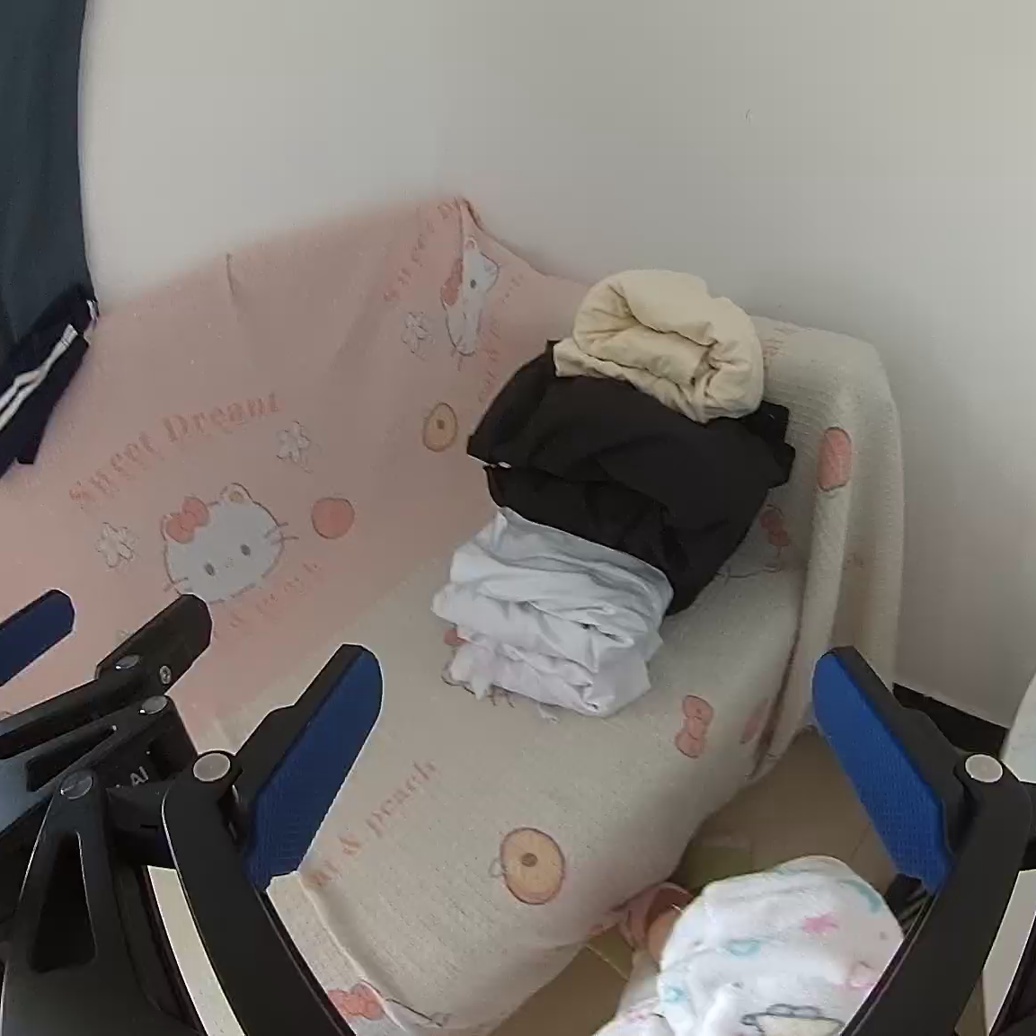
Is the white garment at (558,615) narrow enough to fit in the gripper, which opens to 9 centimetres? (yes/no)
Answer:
No.
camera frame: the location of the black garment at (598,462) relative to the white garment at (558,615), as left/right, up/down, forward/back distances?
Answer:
Right 3.4 centimetres, up 13.0 centimetres, forward 0.5 centimetres.
